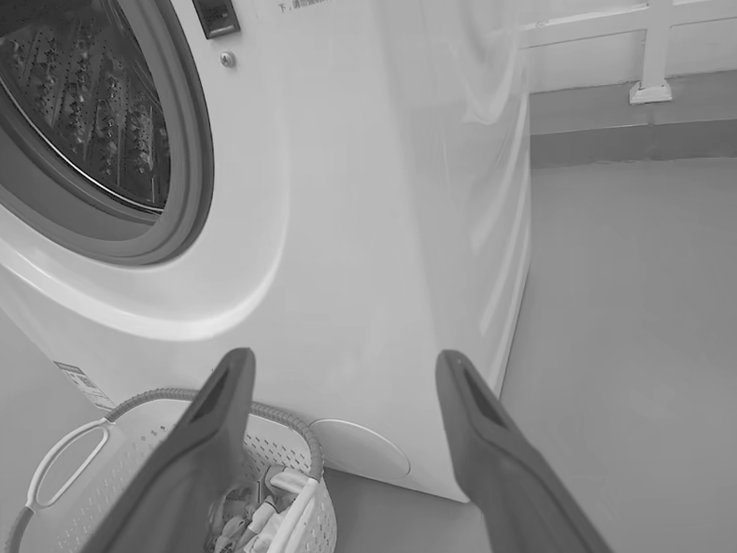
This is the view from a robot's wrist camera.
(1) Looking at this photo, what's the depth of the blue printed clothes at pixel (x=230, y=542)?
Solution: 36.8 cm
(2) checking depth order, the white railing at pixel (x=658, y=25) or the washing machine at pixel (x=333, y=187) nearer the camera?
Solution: The washing machine
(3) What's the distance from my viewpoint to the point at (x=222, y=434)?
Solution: 7.6 cm
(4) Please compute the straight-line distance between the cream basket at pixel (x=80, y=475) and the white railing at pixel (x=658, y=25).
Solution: 103.3 cm
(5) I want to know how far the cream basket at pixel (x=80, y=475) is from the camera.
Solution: 42.2 cm
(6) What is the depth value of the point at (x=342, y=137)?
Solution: 21.9 cm
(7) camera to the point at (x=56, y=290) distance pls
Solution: 44.3 cm
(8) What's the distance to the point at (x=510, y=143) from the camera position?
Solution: 45.0 cm
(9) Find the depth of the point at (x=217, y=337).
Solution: 37.5 cm
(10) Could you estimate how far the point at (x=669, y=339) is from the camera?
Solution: 53.3 cm
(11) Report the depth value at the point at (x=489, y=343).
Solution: 42.5 cm
